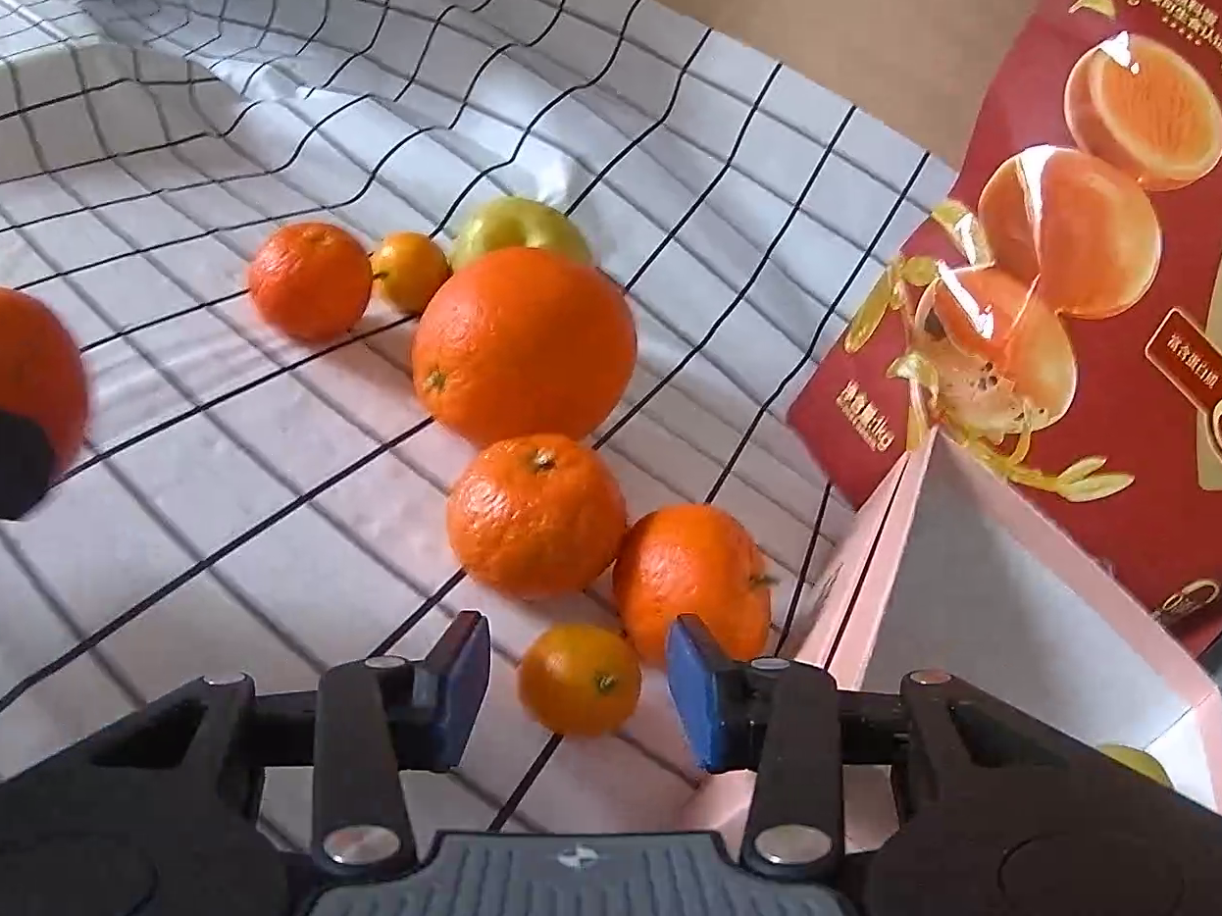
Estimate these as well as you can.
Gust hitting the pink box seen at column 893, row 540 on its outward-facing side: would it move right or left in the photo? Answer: Left.
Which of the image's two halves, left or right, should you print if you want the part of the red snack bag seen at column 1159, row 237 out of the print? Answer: Left.
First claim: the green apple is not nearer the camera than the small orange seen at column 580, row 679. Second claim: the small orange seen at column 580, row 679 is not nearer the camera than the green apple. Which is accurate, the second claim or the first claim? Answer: The first claim.
